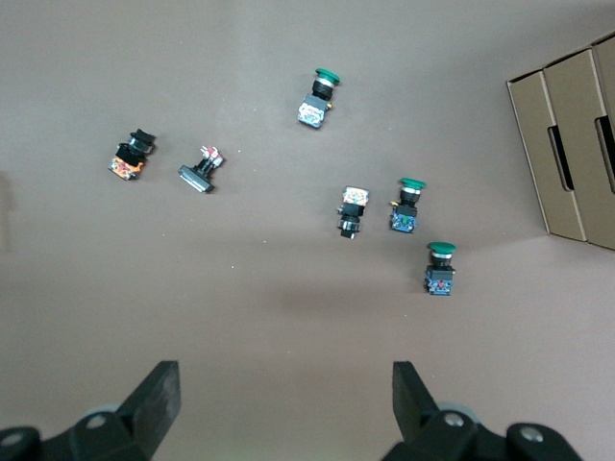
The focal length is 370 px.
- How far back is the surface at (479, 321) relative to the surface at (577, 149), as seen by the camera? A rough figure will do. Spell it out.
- one hundred fifty-two millimetres
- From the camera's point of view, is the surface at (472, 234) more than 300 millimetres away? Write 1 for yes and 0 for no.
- 1
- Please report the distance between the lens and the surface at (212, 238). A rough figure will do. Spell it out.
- five hundred ninety-five millimetres
